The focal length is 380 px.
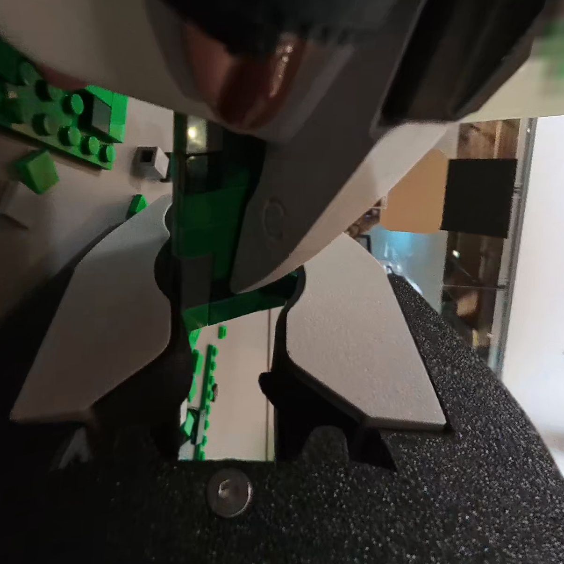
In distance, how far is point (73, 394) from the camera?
6.4 centimetres

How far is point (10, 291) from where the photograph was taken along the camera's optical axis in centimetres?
7.7

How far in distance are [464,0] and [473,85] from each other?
0.01 metres

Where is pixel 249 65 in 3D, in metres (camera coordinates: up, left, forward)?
(0.025, 0.004, 0.040)

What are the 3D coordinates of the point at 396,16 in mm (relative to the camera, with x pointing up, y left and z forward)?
(32, -13, 43)

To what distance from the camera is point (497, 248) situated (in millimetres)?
3852

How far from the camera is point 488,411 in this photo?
2.84 inches

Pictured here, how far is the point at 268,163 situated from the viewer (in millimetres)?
68

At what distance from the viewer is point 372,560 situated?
50 millimetres

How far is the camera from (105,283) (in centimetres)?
8.4

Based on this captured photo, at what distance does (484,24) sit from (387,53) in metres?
0.01

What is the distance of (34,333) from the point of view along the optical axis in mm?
72

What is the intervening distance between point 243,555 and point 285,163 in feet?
0.18

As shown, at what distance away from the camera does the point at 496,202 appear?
1.48m

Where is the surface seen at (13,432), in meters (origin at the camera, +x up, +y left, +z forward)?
(-0.023, 0.043, 0.058)
